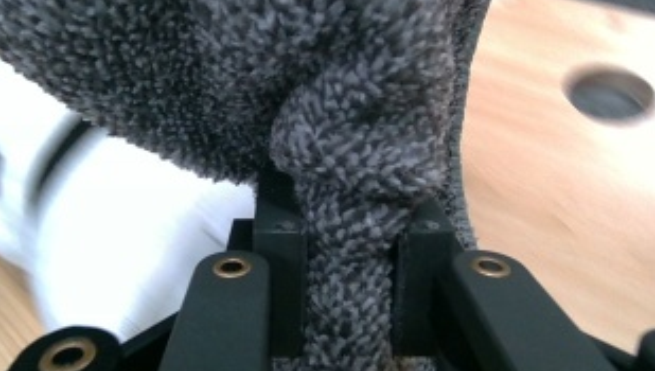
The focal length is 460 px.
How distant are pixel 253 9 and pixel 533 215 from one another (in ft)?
0.75

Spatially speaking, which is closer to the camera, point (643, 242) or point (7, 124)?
point (7, 124)

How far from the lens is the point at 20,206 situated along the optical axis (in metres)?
0.19

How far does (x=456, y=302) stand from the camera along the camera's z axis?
71 mm

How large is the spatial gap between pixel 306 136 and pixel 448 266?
0.03 meters

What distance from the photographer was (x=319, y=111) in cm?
7.4

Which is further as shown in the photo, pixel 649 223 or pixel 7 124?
pixel 649 223

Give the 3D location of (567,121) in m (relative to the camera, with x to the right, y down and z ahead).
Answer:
(0.145, -0.039, 0.288)

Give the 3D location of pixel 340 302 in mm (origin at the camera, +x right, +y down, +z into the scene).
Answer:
(2, 20, 80)

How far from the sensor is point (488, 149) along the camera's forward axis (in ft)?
0.93

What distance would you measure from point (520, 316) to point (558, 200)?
8.65 inches

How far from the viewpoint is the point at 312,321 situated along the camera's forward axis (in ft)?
0.27

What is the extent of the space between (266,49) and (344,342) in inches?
2.01

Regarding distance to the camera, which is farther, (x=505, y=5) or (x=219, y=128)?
(x=505, y=5)

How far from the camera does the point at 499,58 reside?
0.32 metres

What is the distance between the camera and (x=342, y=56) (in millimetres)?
70

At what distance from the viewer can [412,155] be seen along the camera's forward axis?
76 millimetres
